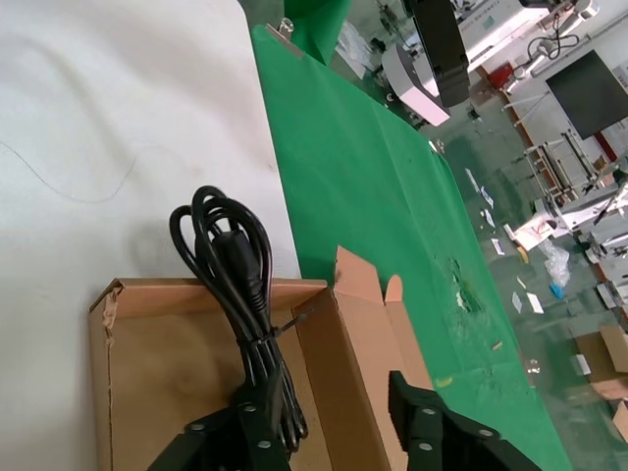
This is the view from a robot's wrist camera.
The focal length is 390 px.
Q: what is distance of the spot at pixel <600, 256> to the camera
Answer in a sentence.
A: Along the camera's viewing axis, the spot at pixel <600, 256> is 582.0 centimeters out.
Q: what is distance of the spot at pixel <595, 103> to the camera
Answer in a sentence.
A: Along the camera's viewing axis, the spot at pixel <595, 103> is 484.8 centimeters out.
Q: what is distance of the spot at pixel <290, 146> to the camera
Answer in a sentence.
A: Along the camera's viewing axis, the spot at pixel <290, 146> is 50.1 centimeters out.
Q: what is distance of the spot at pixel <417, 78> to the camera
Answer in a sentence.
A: Along the camera's viewing axis, the spot at pixel <417, 78> is 289.7 centimeters out.
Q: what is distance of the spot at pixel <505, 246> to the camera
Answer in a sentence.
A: Along the camera's viewing axis, the spot at pixel <505, 246> is 366.3 centimeters out.
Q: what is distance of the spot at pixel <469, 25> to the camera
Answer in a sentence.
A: Along the camera's viewing axis, the spot at pixel <469, 25> is 280.8 centimeters out.
